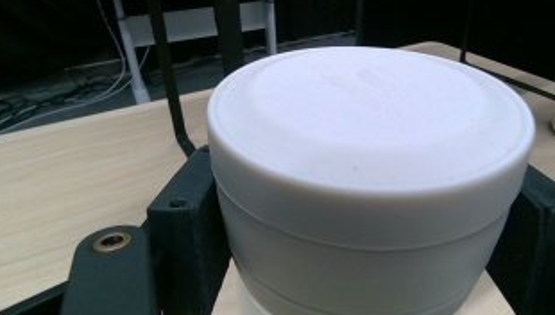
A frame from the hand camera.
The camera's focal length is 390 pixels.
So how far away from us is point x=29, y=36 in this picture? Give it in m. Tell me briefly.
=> Along the camera's viewing axis, point x=29, y=36 is 1.9 m out.
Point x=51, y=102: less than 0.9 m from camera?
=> No.
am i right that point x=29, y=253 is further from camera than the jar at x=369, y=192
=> Yes.
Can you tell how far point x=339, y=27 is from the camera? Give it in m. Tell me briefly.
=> From where the picture was taken, point x=339, y=27 is about 2.5 m away.
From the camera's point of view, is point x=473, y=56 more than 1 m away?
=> No.
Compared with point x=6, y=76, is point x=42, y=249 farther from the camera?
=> No.
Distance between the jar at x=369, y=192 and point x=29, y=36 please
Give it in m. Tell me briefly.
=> distance from the jar at x=369, y=192 to point x=29, y=36 is roughly 2.3 m
